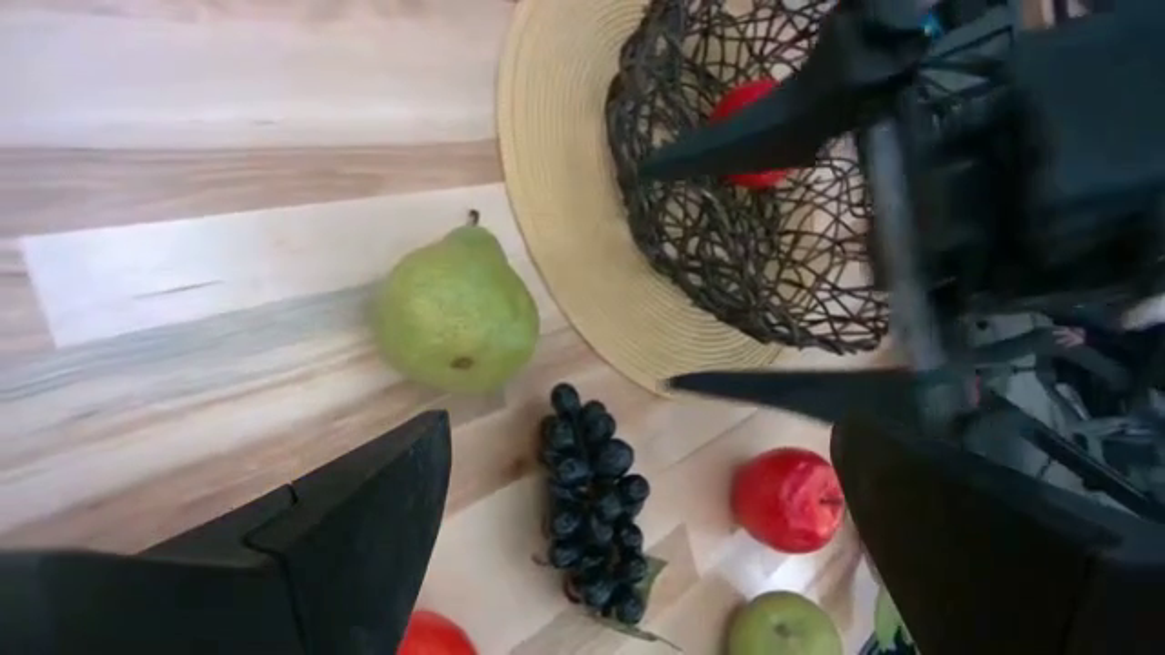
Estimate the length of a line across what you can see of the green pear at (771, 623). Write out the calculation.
Actual span ≈ 7.2 cm
Opposite edges: (732, 623), (832, 623)
Span in pixels = 832 - 732 = 100 px
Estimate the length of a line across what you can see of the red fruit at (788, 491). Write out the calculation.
Actual span ≈ 7.6 cm
Opposite edges: (788, 448), (788, 552)
Span in pixels = 552 - 448 = 104 px
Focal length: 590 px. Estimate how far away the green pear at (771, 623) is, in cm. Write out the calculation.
Distance = focal length * actual span / span in pixels = 590 * 7.2 / 100 = 42.5 cm
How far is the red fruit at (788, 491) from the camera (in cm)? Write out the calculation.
Distance = focal length * actual span / span in pixels = 590 * 7.6 / 104 = 43.1 cm
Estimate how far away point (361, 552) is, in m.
0.07
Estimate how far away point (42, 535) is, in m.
0.22
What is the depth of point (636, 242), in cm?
43.1
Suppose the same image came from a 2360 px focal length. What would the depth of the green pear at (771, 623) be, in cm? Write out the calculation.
Distance = focal length * actual span / span in pixels = 2360 * 7.2 / 100 = 169.9 cm
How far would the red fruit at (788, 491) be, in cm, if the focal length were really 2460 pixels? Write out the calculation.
Distance = focal length * actual span / span in pixels = 2460 * 7.6 / 104 = 179.8 cm
